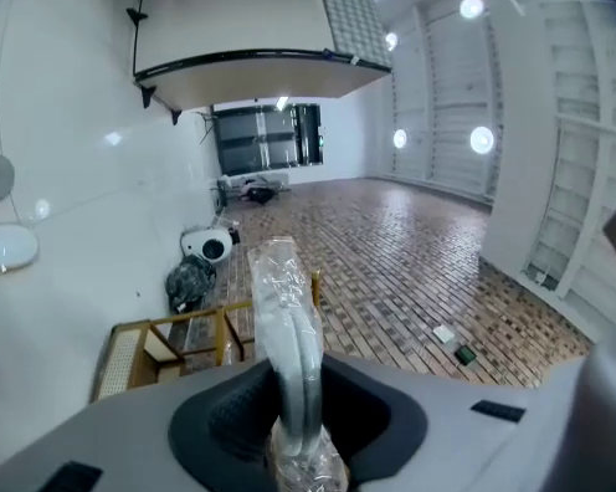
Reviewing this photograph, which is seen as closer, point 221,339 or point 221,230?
point 221,339

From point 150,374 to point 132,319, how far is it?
0.787ft

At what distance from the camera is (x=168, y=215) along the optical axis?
116.0 cm

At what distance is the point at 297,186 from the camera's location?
490.8 cm

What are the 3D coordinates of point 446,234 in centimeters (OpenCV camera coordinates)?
(155.3, -15.4, 187.2)

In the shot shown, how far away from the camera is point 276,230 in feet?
7.116

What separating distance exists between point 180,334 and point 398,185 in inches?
209.09

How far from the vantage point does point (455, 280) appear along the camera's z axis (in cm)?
116.9

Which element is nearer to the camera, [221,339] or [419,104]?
[221,339]

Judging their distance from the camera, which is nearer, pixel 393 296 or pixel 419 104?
pixel 393 296

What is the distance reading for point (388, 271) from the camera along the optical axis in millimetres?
1325

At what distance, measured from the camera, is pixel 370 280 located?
1.249 m

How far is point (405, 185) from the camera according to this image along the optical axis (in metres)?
4.640

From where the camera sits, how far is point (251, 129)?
4.469 m

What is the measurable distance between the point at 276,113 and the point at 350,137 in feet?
7.463

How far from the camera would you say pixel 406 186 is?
4.532 m

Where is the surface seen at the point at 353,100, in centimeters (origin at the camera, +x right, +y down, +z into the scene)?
(138.3, -432.6, 480.5)

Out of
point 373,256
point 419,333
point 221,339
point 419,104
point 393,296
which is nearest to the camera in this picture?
point 221,339

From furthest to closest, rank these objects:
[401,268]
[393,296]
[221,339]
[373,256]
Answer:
[373,256]
[401,268]
[393,296]
[221,339]

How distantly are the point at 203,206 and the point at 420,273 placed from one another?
8.380 feet

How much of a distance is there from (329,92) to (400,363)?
7.427 feet

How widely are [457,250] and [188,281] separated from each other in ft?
7.240

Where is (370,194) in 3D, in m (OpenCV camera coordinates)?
(1.259, -1.042, 3.665)
